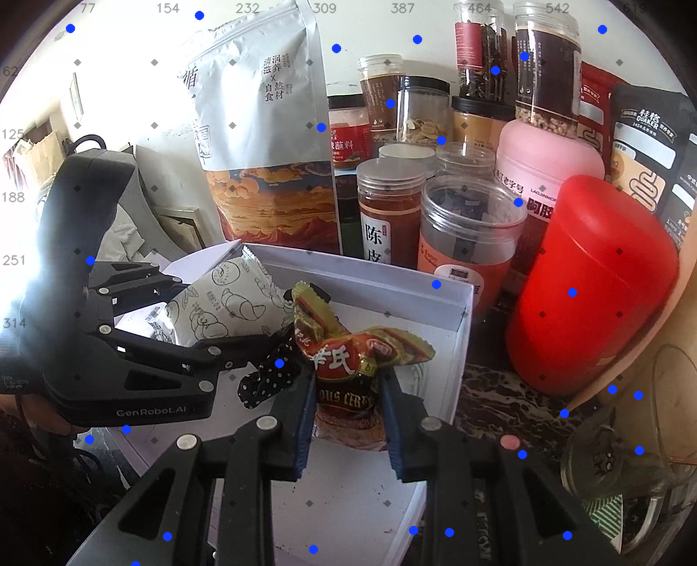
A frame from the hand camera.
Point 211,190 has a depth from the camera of 257 mm.
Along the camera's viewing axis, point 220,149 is 203 mm out.
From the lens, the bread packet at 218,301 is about 152 mm away.
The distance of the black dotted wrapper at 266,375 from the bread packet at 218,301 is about 64 mm.
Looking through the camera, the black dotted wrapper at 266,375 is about 181 mm away.
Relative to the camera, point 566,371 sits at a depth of 141 mm.
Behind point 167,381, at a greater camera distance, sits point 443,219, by 79 mm.
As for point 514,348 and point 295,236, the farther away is point 295,236.
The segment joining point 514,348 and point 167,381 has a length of 235 mm.
